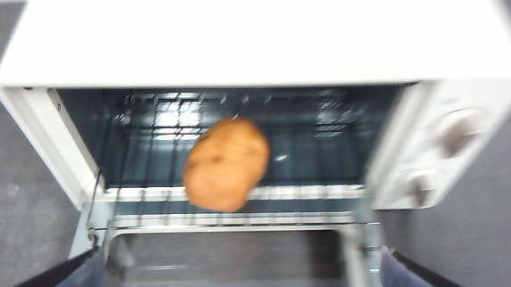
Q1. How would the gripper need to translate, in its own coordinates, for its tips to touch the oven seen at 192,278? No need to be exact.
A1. To get to the oven seen at 192,278: 2 inches left, 6 inches down and 9 inches forward.

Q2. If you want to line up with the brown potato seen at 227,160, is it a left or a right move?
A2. I'd say left.

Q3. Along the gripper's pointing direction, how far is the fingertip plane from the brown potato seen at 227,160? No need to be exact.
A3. Still 7 inches.

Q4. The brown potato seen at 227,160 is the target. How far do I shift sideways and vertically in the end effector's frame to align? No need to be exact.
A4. The alignment correction needed for the brown potato seen at 227,160 in the gripper's own frame is 1 inch left and 1 inch down.

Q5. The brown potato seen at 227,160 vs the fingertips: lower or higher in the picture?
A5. The brown potato seen at 227,160 is higher in the picture.

